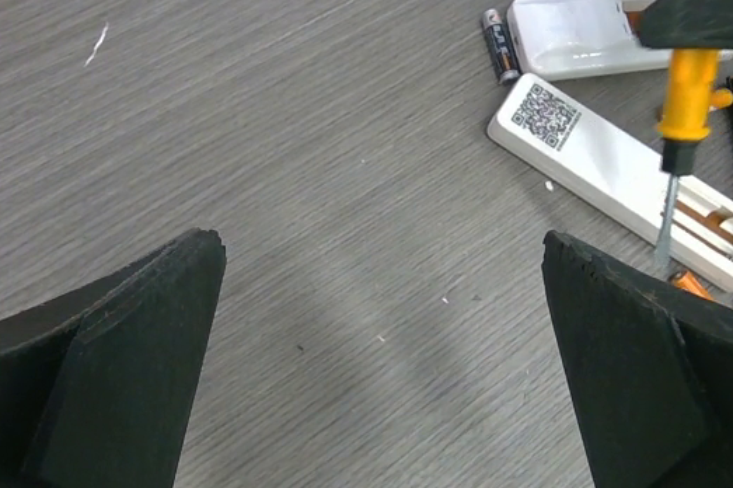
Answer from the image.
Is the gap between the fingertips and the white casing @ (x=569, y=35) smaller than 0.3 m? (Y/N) Y
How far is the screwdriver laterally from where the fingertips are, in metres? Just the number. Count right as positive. +0.11
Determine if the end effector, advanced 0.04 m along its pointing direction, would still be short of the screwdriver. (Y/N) Y
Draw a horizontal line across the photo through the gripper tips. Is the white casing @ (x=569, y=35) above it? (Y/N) Y
